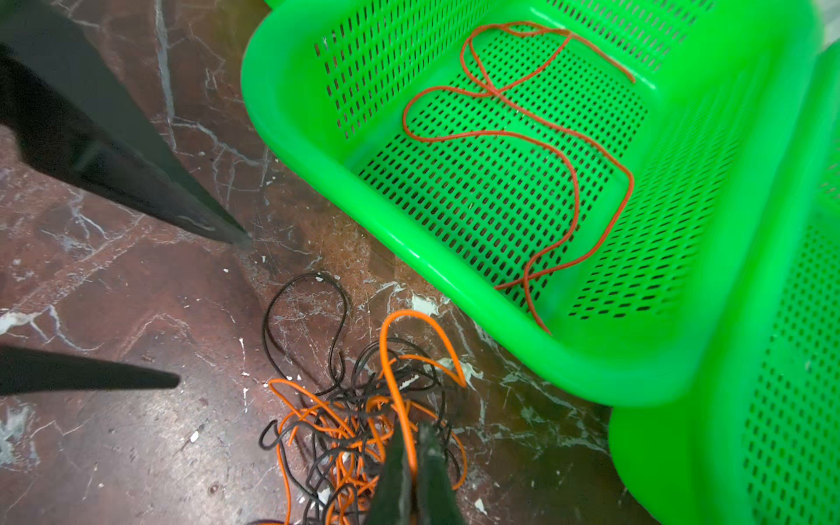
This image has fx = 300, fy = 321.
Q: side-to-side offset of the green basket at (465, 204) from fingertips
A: Right by 4.8 centimetres
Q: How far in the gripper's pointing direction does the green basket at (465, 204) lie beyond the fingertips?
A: 17.2 centimetres
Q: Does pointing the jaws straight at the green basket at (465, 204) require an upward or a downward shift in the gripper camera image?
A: Up
